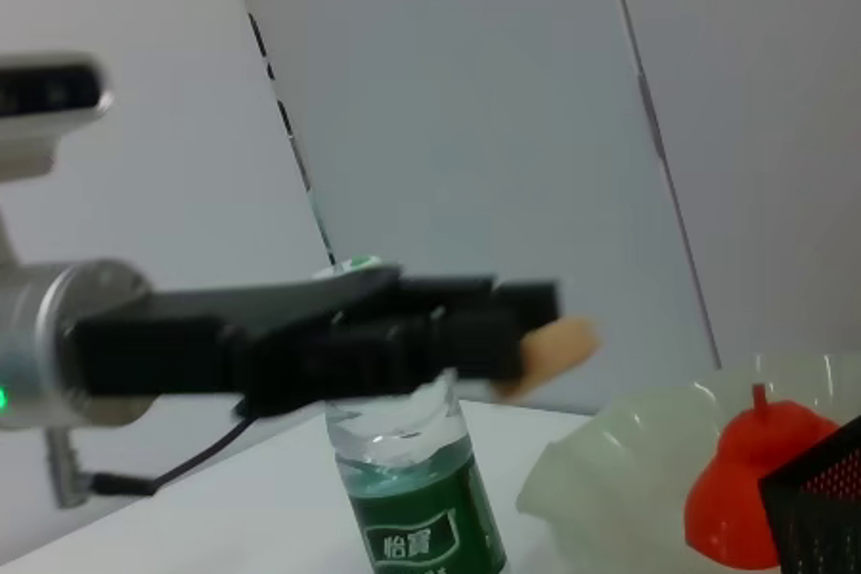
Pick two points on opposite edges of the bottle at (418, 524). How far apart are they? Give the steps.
Physical size ≈ 5.7 cm
Opposite edges: (364, 541), (488, 504)
Apparent size = √((488 − 364)² + (541 − 504)²) = 129 px
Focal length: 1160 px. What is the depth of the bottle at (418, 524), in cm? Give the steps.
Distance = focal length × physical size / apparent size = 1160 × 5.7 / 129 = 51.3 cm
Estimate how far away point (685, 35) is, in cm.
60.0
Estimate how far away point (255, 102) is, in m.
0.950
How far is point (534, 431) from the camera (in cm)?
78.6
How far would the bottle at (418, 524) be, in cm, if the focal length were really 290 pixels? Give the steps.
Distance = focal length × physical size / apparent size = 290 × 5.7 / 129 = 12.8 cm
